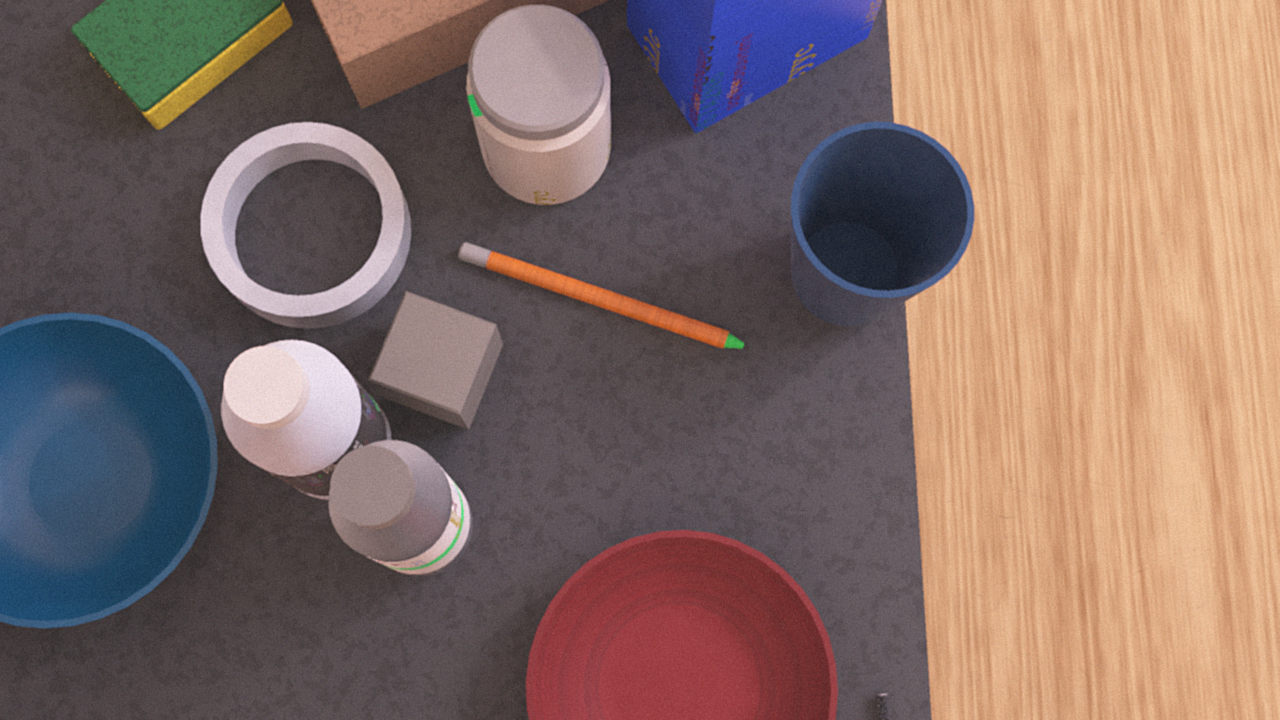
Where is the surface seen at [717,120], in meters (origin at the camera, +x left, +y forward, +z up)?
(-0.039, 0.737, 0.119)

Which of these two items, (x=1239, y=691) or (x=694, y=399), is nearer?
(x=694, y=399)

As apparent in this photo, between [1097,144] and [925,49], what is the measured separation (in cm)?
20.2

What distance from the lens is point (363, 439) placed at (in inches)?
24.99

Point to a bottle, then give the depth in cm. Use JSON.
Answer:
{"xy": [298, 413], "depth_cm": 57.0}

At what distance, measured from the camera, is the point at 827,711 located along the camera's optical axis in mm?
650

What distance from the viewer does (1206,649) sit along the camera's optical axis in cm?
141.7

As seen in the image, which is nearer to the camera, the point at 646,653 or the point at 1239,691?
the point at 646,653

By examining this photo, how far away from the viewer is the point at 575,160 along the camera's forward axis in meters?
0.67

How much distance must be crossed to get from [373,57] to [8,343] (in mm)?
211

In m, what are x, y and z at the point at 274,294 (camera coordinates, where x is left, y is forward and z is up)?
(0.171, 0.693, 0.031)

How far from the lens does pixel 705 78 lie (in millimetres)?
670

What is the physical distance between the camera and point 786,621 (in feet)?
2.20

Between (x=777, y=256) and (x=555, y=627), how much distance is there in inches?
8.28

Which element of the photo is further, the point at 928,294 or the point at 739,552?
the point at 928,294

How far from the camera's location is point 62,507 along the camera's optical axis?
0.69 m

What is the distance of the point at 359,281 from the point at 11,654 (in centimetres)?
23.4

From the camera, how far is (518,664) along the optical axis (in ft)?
2.24
